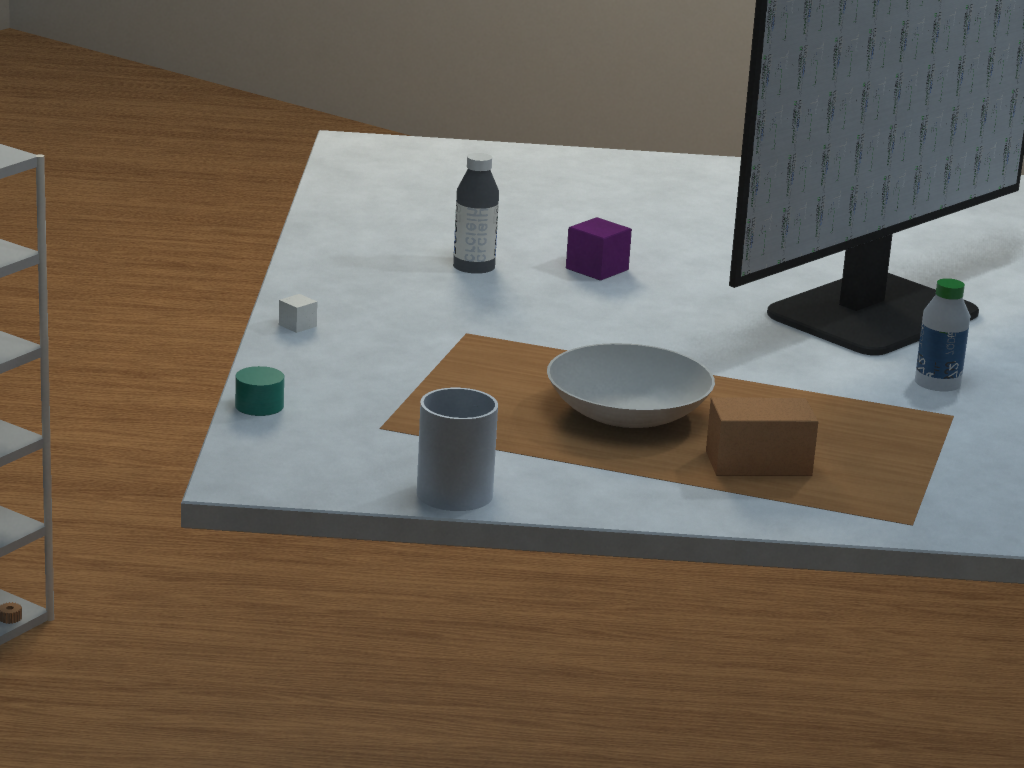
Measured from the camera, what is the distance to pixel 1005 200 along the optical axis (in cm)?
334.2

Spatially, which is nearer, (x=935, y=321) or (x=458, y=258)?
(x=935, y=321)

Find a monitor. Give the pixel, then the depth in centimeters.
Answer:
[871,148], 280.5 centimeters

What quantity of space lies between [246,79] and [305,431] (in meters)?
3.798

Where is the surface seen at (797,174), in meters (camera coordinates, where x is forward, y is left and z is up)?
(2.719, -0.312, 0.229)

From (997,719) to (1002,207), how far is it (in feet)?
2.548

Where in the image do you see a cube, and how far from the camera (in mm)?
[298, 313], 2772 mm

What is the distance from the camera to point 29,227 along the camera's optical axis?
5.253m

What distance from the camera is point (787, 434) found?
248.2cm

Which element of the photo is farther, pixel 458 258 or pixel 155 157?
pixel 155 157

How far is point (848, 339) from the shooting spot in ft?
9.266

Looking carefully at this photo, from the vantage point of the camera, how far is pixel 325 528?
238.2 centimetres

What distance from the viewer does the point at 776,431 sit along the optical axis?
247.9cm

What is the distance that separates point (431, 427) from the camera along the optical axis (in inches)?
93.15

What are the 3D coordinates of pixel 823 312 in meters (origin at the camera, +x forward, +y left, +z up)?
(2.897, -0.363, 0.083)

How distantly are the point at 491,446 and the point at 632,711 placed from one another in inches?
49.72

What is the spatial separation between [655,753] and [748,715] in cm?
18.1

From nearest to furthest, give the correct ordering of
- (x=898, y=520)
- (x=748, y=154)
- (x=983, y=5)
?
(x=898, y=520)
(x=748, y=154)
(x=983, y=5)

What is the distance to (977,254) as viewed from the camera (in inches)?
123.58
